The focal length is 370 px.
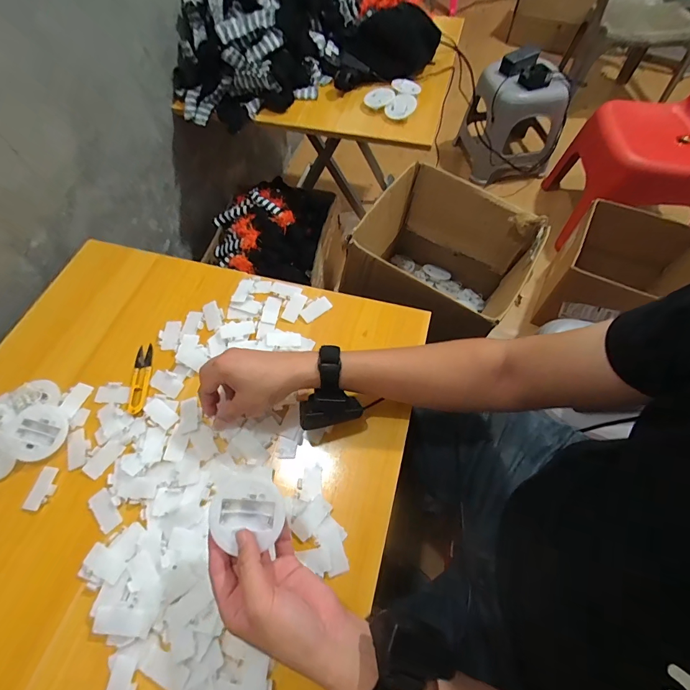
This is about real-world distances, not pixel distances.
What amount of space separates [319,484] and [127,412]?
0.874 feet

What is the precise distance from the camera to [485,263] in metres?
0.79

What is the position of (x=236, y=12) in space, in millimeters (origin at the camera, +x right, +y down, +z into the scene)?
(-219, -671, 747)

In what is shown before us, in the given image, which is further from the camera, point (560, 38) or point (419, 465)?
point (560, 38)

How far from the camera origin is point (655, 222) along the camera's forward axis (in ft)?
3.45

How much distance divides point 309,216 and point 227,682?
2.801ft

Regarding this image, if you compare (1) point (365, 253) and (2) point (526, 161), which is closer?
(1) point (365, 253)

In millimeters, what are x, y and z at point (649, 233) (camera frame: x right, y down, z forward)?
(885, -325, 1078)

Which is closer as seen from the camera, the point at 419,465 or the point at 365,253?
the point at 419,465

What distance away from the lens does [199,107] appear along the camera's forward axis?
0.80 meters

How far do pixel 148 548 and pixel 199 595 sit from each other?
0.258ft

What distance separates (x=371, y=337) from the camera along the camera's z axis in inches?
21.08

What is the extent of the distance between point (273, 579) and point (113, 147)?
806mm

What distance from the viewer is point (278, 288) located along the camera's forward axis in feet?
1.88

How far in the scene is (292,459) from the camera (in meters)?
0.45

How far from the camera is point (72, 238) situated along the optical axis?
0.68 metres

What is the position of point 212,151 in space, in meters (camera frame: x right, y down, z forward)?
(-0.365, -0.534, 1.025)

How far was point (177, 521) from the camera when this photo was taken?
1.344 ft

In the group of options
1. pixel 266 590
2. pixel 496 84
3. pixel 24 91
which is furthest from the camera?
pixel 496 84

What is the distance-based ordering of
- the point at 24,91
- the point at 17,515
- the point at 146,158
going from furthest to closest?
the point at 146,158 → the point at 24,91 → the point at 17,515

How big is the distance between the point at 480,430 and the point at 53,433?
54.8 centimetres

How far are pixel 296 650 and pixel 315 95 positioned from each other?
0.97 meters

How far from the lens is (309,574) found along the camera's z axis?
0.34m
